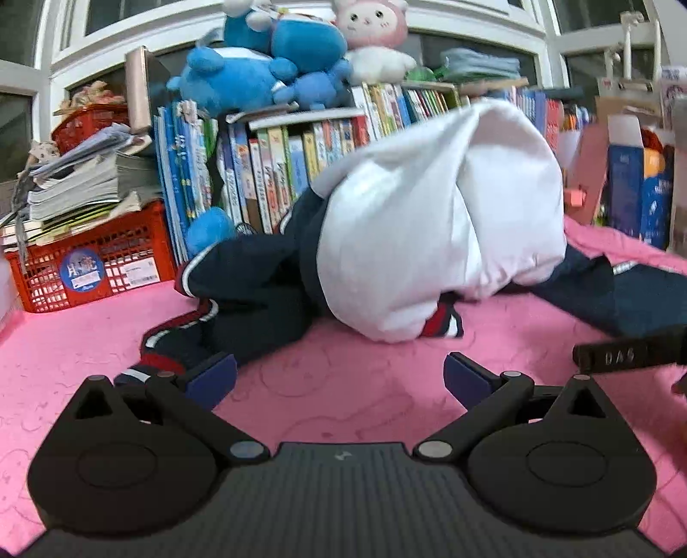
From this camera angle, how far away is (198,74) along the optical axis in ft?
1.31

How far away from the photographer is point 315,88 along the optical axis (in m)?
0.49

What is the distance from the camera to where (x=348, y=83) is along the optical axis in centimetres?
52.2

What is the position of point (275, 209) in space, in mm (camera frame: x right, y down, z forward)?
(-115, -114, 536)

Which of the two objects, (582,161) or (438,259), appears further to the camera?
(582,161)

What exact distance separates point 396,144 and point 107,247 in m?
0.47

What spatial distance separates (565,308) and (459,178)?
0.587 ft

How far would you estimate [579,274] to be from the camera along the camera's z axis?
30.9 centimetres

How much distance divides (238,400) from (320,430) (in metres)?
0.07

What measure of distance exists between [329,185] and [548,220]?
0.23 m

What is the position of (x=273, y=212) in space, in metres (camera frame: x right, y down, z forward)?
(-0.119, -0.109, 0.536)

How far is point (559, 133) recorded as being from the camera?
0.59 m

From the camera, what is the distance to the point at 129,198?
1.140ft

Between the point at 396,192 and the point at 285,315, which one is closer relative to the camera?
the point at 396,192

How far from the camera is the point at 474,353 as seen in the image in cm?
23.2

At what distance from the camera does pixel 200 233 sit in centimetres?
41.6

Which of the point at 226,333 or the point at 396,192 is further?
the point at 226,333

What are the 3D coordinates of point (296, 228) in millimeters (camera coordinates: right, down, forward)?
(-58, -59, 392)

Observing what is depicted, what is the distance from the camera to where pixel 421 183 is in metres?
0.19

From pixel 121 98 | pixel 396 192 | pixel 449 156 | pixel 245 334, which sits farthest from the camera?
pixel 121 98

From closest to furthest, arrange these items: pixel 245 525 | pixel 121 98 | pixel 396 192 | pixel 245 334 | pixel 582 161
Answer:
pixel 245 525 < pixel 396 192 < pixel 245 334 < pixel 121 98 < pixel 582 161

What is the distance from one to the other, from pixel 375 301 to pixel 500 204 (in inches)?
4.98

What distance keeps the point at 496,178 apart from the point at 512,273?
0.09 metres
